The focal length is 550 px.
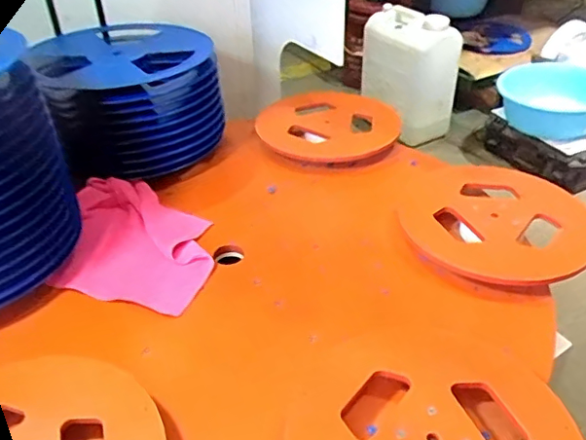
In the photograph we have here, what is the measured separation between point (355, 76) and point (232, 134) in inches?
46.64

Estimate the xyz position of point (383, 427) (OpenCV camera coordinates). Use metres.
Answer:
(0.088, 0.202, 0.537)

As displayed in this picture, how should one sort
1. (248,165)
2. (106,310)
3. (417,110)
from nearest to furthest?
(106,310) < (248,165) < (417,110)

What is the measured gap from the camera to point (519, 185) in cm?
85.9

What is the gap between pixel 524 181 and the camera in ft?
2.861

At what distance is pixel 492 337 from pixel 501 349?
20 mm

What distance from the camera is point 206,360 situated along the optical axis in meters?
0.656

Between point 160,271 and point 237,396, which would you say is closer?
point 237,396

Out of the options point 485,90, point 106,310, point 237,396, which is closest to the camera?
point 237,396

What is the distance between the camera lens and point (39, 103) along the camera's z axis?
0.732 metres

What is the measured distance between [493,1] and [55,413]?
2362 mm

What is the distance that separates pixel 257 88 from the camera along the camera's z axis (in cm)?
125.0

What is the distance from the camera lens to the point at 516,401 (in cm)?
56.5

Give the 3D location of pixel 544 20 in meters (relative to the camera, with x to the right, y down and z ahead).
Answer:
(1.083, -0.857, 2.377)

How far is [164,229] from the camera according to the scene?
825 millimetres

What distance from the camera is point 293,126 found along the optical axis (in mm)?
1025

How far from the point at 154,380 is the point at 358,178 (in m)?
0.488

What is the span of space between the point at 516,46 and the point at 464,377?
1809mm

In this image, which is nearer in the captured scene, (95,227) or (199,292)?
(199,292)

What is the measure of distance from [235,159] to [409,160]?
30.6cm

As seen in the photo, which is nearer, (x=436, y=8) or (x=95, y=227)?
(x=95, y=227)

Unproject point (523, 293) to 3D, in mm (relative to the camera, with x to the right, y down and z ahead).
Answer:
(290, 93, 695)

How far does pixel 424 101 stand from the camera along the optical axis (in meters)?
1.737
